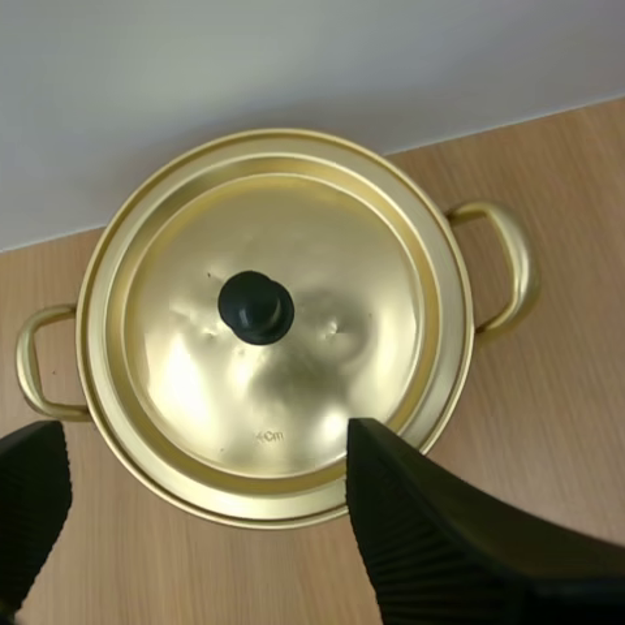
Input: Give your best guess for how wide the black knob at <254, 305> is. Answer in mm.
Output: 31 mm
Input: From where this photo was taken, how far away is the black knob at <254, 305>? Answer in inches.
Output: 7.4 in
